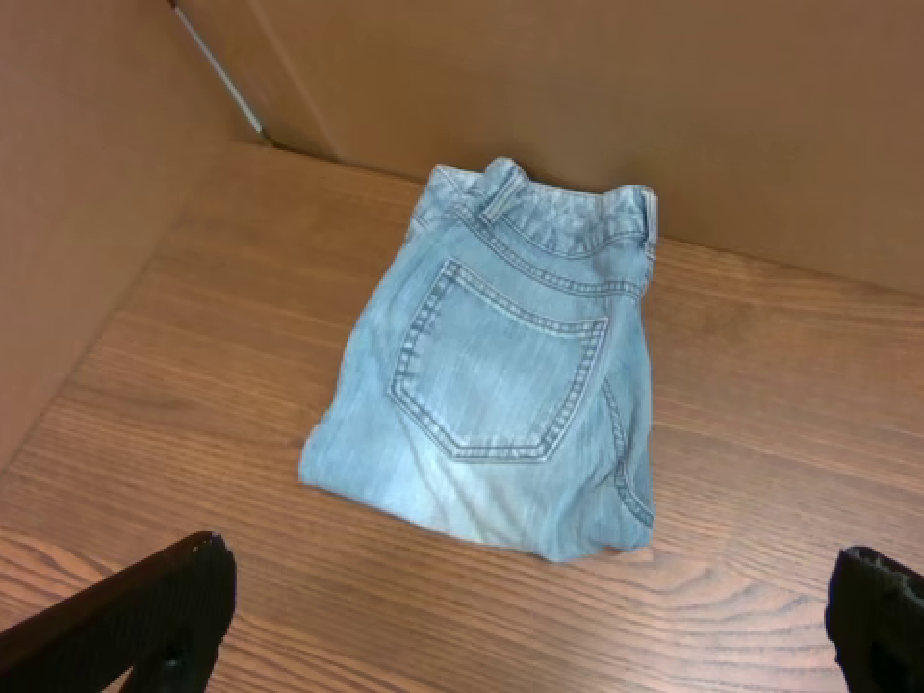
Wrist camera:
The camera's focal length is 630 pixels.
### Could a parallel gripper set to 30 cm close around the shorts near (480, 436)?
yes

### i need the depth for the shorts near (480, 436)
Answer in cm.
The distance between the lens and the shorts near (480, 436) is 40.6 cm.

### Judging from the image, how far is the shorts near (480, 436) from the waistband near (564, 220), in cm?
Between the shorts near (480, 436) and the waistband near (564, 220), the distance is 19.0 cm.

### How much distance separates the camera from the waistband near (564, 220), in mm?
In camera coordinates, the waistband near (564, 220) has a depth of 494 mm.

